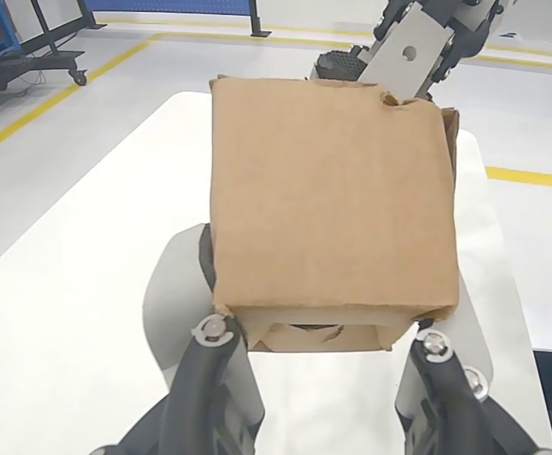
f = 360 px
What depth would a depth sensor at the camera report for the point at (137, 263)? around 42.9 cm
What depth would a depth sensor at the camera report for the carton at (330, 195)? around 10.3 cm
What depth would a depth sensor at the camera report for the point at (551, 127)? around 180.6 cm
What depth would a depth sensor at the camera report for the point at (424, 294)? around 9.4 cm
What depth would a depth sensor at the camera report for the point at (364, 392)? around 30.0 cm
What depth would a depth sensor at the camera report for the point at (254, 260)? around 10.0 cm
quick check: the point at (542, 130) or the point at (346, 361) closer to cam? the point at (346, 361)
